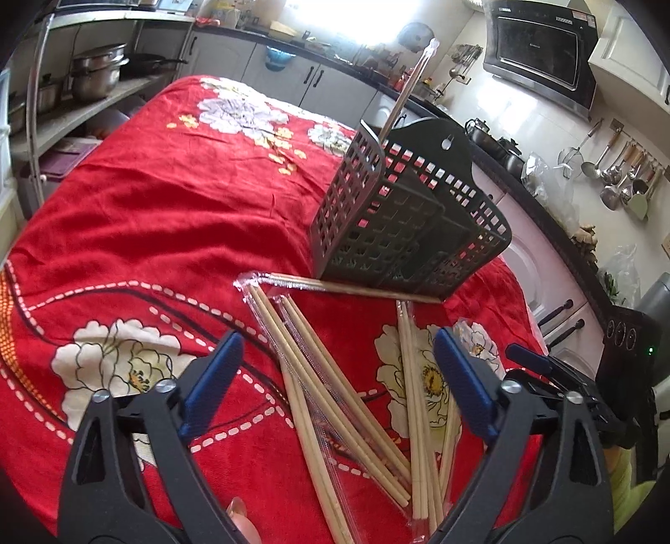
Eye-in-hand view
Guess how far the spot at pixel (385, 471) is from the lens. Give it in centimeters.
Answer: 12.6 cm or so.
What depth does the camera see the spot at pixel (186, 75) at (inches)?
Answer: Somewhere near 40.7 in.
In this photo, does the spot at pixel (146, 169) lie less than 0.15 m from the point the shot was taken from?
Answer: no
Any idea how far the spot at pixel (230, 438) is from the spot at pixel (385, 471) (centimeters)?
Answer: Best guess: 9.8 cm.
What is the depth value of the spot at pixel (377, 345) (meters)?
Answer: 0.197 m, roughly.
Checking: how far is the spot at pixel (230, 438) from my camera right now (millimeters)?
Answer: The depth is 108 mm.
